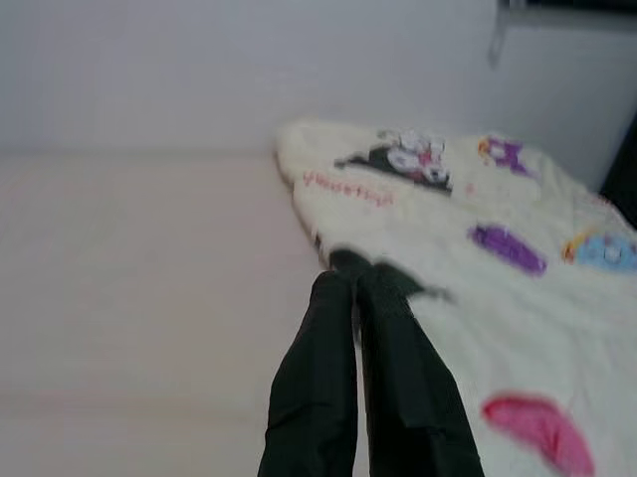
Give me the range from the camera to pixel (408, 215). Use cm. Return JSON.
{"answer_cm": 59.1}
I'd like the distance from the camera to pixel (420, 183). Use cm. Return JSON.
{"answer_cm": 69.7}
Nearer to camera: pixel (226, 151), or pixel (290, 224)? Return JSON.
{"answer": "pixel (290, 224)"}
